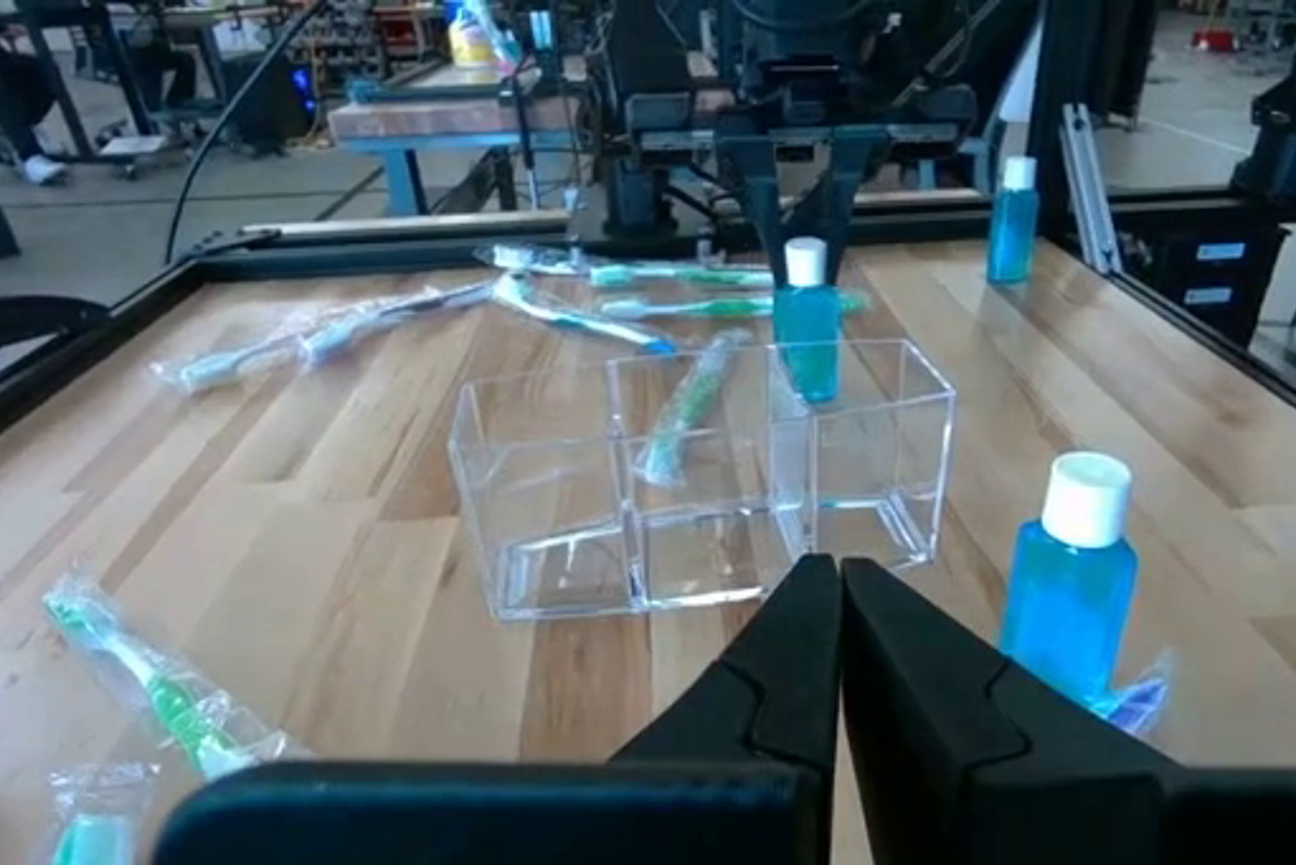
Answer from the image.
Does the white cap at (1089, 490) measure less than 4.9 centimetres from side to side? Answer: yes
From the camera's point of view, which is nearer: the white cap at (1089, 490) or the toothbrush at (632, 308)? Answer: Out of the white cap at (1089, 490) and the toothbrush at (632, 308), closest to the camera is the white cap.
